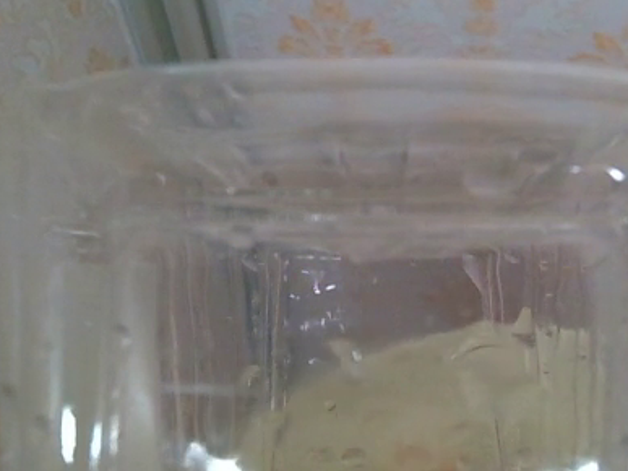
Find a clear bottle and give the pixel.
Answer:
(370, 390)

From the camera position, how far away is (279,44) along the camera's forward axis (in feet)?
1.10

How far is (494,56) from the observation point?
11.86 inches

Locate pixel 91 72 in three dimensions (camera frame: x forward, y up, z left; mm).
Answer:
(296, 70, 96)

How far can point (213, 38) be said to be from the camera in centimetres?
33.5

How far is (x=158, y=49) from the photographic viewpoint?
12.66 inches

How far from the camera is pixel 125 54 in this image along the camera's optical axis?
1.038 feet

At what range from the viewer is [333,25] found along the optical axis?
0.32 meters

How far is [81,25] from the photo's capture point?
0.943ft

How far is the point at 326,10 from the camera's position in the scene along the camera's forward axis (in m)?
0.32
